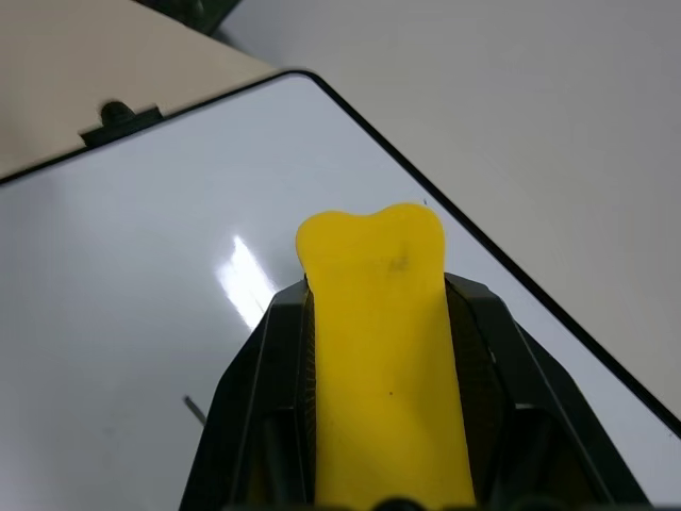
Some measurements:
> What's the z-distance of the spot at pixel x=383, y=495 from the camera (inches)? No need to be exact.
3
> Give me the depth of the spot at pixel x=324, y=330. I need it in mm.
87
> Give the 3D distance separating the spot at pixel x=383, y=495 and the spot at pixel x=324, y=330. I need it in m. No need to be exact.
0.03
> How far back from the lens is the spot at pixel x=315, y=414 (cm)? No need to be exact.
8
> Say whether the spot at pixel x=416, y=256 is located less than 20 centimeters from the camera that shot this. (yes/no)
Yes
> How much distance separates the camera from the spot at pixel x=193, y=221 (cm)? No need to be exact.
15
